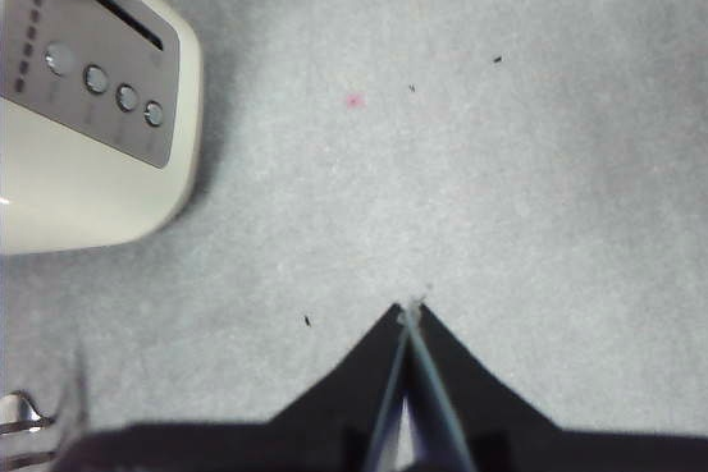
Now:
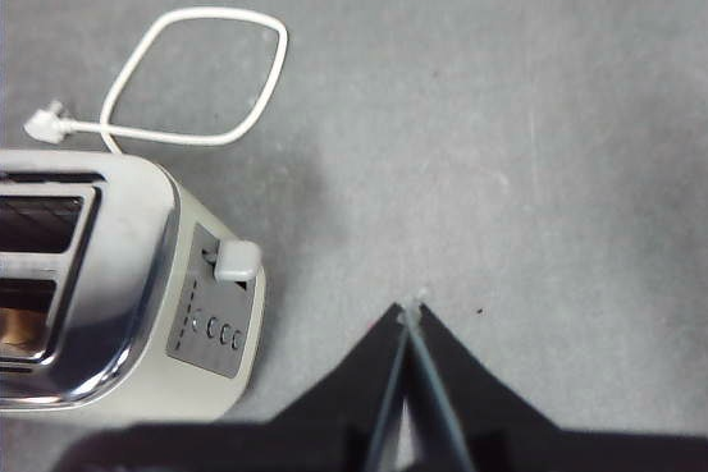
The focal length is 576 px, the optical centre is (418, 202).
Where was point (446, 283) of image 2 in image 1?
[447, 30]
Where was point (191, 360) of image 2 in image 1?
[61, 118]
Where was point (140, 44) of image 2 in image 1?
out of view
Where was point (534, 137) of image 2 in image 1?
out of view
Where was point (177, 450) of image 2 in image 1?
on the gripper
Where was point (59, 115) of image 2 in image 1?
out of view
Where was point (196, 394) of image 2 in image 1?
[93, 177]
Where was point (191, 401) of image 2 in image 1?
[88, 186]
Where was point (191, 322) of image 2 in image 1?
[43, 58]
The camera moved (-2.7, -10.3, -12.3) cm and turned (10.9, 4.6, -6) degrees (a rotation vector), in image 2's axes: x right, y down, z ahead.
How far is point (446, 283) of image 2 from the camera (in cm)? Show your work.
In image 1: (447, 30)
Lens distortion: small
With the camera's turn undone = (447, 30) rotated by (-10.9, -4.6, 6) degrees = (412, 146)
Parallax in y = 146 − 283 = -137 px
Pixels from centre = 146 − 202 = -56 px
Depth = (focal length × move down − pixels from centre × move ahead) ÷ parallax = (576 × (-10.3) − (-56) × (-12.3)) ÷ (-137) = (-5932.8 − 688.8) ÷ (-137) = -6621.6 ÷ (-137) = 48.3 cm
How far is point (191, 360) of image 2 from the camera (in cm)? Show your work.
In image 1: (61, 118)
Lens distortion: small
With the camera's turn undone = (61, 118) rotated by (-10.9, -4.6, 6) degrees = (6, 186)
Parallax in x = 6 − 191 = -185 px
Pixels from centre = 6 − 418 = -412 px
Depth = (focal length × move right − pixels from centre × move ahead) ÷ parallax = (576 × (-2.7) − (-412) × (-12.3)) ÷ (-185) = (-1555.2 − 5067.6) ÷ (-185) = -6622.8 ÷ (-185) = 35.8 cm
